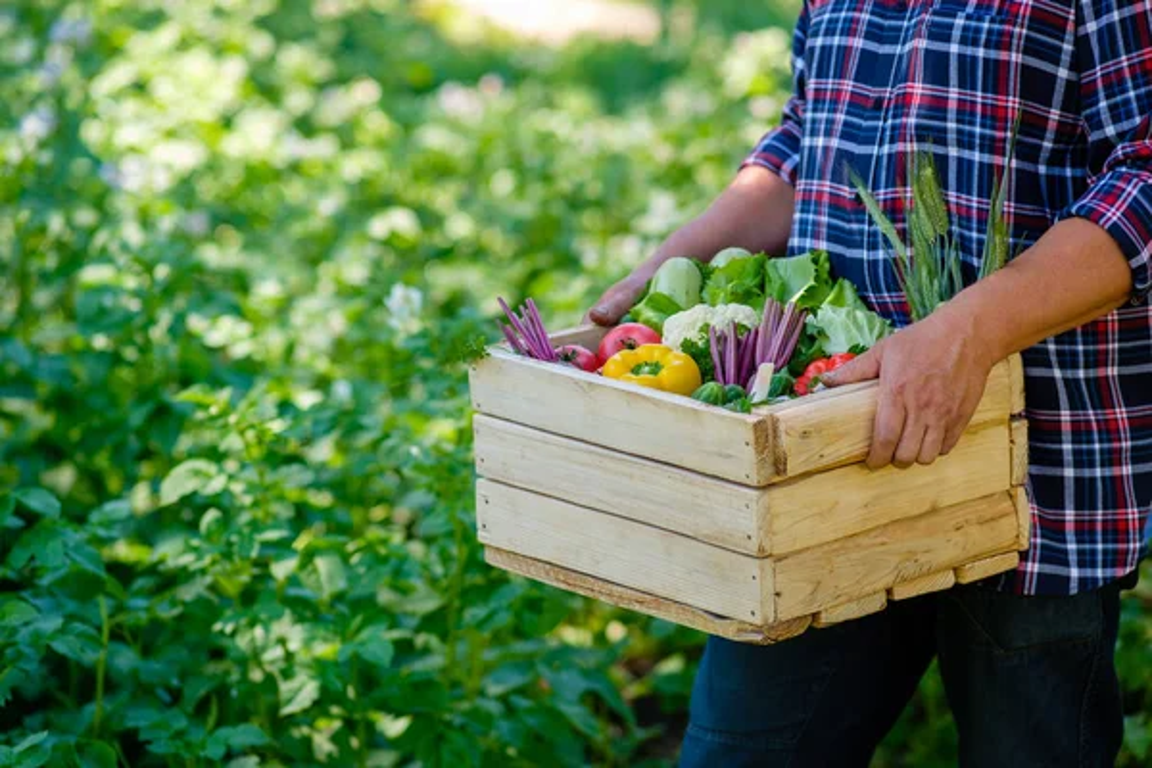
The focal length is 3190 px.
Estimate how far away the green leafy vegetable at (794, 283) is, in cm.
443.4
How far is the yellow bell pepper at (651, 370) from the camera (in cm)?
407.4
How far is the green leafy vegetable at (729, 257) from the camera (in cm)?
468.7
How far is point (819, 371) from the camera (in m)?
4.006
